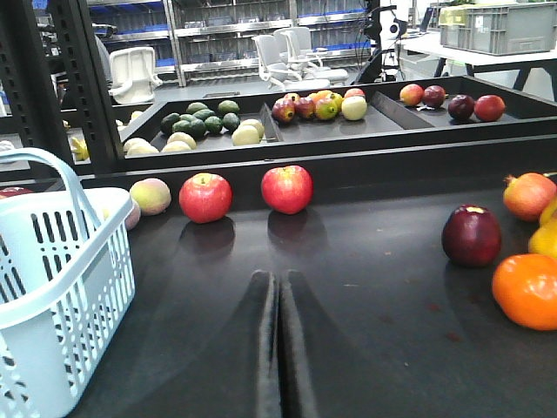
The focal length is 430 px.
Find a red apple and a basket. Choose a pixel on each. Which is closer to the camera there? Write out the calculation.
Red apple: pixel (287, 186), depth ≈ 79.1 cm
Basket: pixel (68, 289), depth ≈ 39.1 cm
Compare the depths: 39.1 < 79.1
Closer: basket
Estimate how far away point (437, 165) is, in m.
0.919
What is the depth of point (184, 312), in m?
0.574
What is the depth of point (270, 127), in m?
1.343
